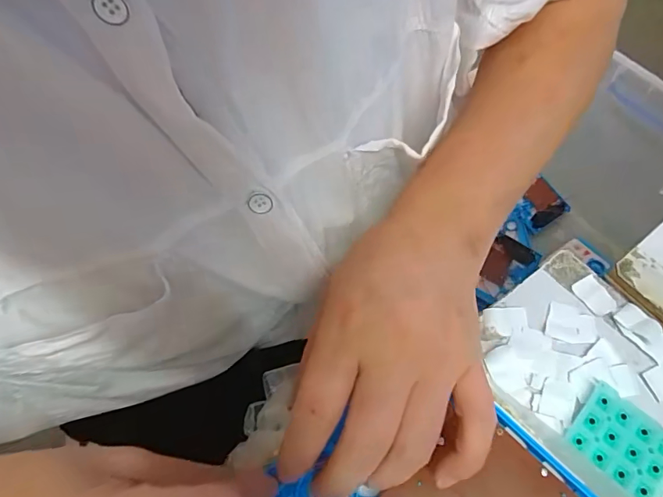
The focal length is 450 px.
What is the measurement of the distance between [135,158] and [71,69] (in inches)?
1.38

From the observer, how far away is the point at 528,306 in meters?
0.29

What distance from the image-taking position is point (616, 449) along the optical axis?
9.28 inches

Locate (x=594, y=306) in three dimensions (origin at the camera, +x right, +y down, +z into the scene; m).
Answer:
(0.183, 0.040, 0.286)

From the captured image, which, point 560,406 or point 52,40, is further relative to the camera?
point 560,406

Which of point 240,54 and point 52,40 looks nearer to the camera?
point 52,40

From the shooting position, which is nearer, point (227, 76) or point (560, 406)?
point (227, 76)

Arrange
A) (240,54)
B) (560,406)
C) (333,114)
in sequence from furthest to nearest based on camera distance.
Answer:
(560,406)
(333,114)
(240,54)

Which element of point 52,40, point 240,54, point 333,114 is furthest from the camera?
point 333,114

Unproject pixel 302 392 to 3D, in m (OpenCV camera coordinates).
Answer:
(-0.011, 0.060, 0.187)

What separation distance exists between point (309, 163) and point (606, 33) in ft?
0.70

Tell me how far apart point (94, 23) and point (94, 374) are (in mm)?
181

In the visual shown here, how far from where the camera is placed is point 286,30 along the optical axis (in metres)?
0.20

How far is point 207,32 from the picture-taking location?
0.19 metres

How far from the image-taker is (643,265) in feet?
0.94

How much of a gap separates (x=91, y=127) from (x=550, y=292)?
0.28 m

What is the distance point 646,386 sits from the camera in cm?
25.5

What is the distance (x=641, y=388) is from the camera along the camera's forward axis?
255 mm

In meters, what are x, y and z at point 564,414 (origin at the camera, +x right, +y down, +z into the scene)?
(0.143, 0.102, 0.250)

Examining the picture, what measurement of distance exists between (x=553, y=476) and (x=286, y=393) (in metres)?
0.15

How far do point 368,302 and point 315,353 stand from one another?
0.102 ft

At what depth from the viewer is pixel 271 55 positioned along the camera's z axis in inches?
7.96

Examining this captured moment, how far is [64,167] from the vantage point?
186mm
